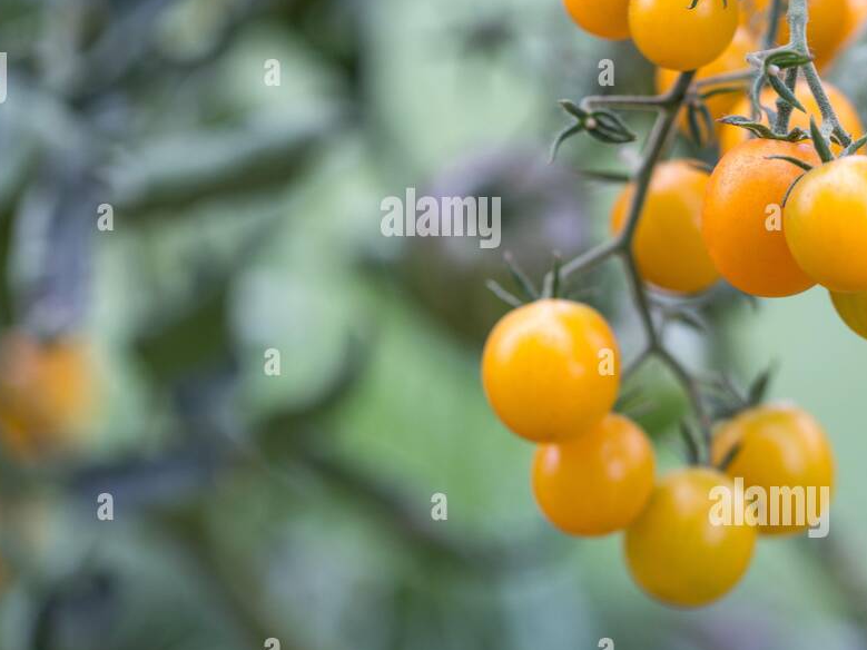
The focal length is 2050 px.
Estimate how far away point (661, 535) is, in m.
0.362
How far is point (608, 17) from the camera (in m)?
0.341
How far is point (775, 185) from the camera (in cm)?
31.9
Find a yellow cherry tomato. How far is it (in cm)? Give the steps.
Pixel: (754, 218)
Endpoints: (754, 141), (755, 295)
Size in the image = sqrt((755 - 754)^2 + (295 - 141)^2) = 154 px
Actual size: about 2.4 cm
Depth = focal length * actual size / size in the image = 2050 * 2.4 / 154 = 31.9 cm
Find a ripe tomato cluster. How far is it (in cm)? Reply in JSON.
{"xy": [749, 238], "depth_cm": 32.1}
